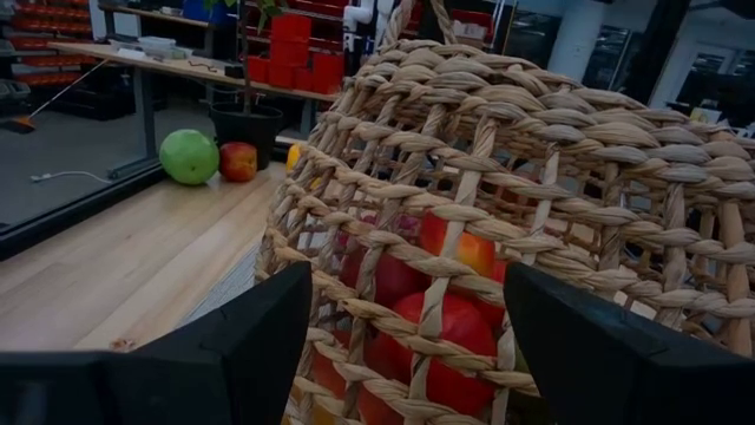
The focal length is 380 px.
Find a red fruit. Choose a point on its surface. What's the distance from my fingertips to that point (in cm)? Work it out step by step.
Where the fingertips would meet: pixel (416, 283), depth ≈ 11.0 cm
Red fruit: pixel (237, 152), depth ≈ 61.4 cm
Forward = object depth - fingertip depth = 61.4 - 11.0 = 50.4 cm
Right of the fingertips ≈ -24.0 cm
Down from the fingertips ≈ -12.2 cm
Total distance = sqrt(forward^2 + right^2 + down^2) = sqrt(50.4^2 + (-24.0)^2 + (-12.2)^2) = 57.1 cm
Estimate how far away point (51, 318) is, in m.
0.31
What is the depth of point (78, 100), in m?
3.36
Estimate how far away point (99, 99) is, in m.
3.40
